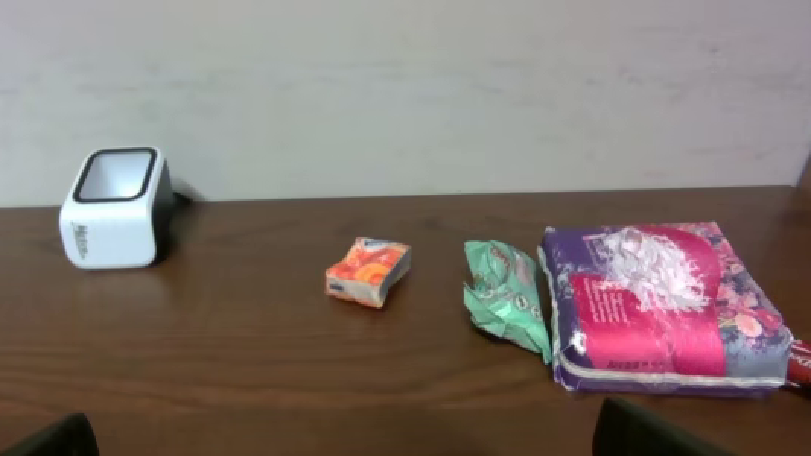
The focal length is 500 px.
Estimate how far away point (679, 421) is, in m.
0.305
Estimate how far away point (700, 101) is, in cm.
56.0
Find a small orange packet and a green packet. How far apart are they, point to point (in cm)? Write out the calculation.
Small orange packet: pixel (361, 278), depth ≈ 40.0 cm
Green packet: pixel (502, 295), depth ≈ 35.8 cm
Gap across the image ≈ 10.1 cm
Depth gap = 40.0 − 35.8 = 4.2 cm
Straight-line distance = √(gap across the image² + depth gap²) = √(10.1² + 4.2²) = 10.9 cm
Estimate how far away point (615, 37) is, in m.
0.527
